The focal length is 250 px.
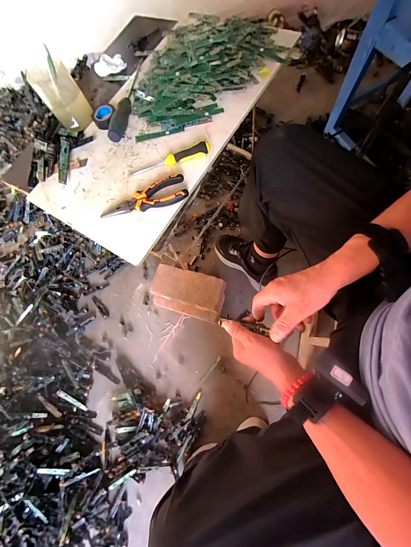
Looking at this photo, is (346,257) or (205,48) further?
(205,48)

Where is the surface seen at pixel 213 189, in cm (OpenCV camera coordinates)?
(3.0, -31.5, 92.5)

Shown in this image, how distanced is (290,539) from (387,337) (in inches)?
9.04

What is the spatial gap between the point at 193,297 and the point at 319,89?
88.0cm

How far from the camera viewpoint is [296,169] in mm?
390

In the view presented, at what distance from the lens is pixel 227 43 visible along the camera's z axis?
474mm

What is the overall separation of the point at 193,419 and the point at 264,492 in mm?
474

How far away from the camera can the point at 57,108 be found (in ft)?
1.57

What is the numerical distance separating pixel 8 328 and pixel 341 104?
1204 millimetres

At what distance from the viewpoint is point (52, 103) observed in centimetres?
46.9

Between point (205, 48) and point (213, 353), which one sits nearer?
point (205, 48)

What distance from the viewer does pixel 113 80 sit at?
0.56 m

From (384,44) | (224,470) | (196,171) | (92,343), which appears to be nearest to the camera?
(224,470)

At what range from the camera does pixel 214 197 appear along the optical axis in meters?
0.92

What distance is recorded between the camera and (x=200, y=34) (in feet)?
1.63

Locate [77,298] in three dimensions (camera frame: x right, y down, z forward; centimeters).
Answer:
(-45.3, 9.0, 86.8)

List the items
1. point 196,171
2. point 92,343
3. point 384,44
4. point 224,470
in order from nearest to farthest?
1. point 224,470
2. point 196,171
3. point 384,44
4. point 92,343

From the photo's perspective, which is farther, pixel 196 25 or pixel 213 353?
pixel 213 353

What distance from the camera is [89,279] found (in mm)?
887

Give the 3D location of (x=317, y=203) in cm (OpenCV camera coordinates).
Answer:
(17.7, -11.1, 38.7)

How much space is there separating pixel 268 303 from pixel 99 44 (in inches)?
51.49

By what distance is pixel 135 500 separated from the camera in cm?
65.9

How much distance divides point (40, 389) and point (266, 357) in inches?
29.33
